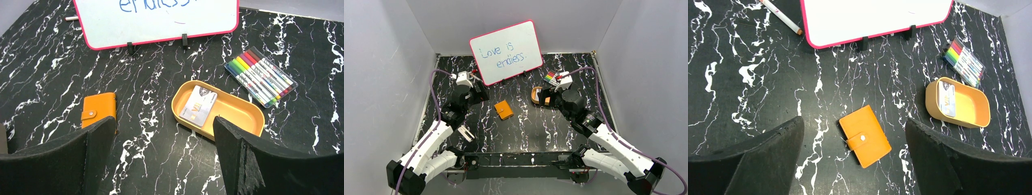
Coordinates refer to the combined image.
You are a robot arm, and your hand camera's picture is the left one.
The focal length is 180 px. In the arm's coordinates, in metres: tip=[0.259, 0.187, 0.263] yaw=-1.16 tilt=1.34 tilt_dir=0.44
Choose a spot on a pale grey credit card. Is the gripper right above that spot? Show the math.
Pale grey credit card: at (199, 105)
Where the gripper would land: (181, 160)
Error right in the picture ≈ 0.045 m
Error up in the picture ≈ 0.111 m
Picture right, in the arm's axes = (cos(yaw), sin(yaw)) = (cos(-1.16), sin(-1.16)) = (0.399, -0.917)
Picture up, in the arm's axes = (-sin(yaw), cos(yaw)) = (0.917, 0.399)
Move = error right · picture right + error up · picture up = 0.045 · (0.399, -0.917) + 0.111 · (0.917, 0.399) = (0.120, 0.003) m
Goal = tip + move = (0.259, 0.187) + (0.120, 0.003) = (0.379, 0.190) m
Distance to move = √(0.120² + 0.003²) = 0.120 m
Lined up (within 0.02 m)? 0.120 ≥ 0.02, so no
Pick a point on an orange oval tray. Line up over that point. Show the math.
Orange oval tray: at (236, 112)
Where the gripper would land: (181, 160)
Error right in the picture ≈ 0.130 m
Error up in the picture ≈ 0.098 m
Picture right, in the arm's axes = (cos(yaw), sin(yaw)) = (cos(-1.16), sin(-1.16)) = (0.399, -0.917)
Picture up, in the arm's axes = (-sin(yaw), cos(yaw)) = (0.917, 0.399)
Move = error right · picture right + error up · picture up = 0.130 · (0.399, -0.917) + 0.098 · (0.917, 0.399) = (0.142, -0.080) m
Goal = tip + move = (0.259, 0.187) + (0.142, -0.080) = (0.401, 0.107) m
Distance to move = √(0.142² + (-0.080)²) = 0.163 m
Lined up before the move (within 0.02 m)? 0.163 ≥ 0.02, so no
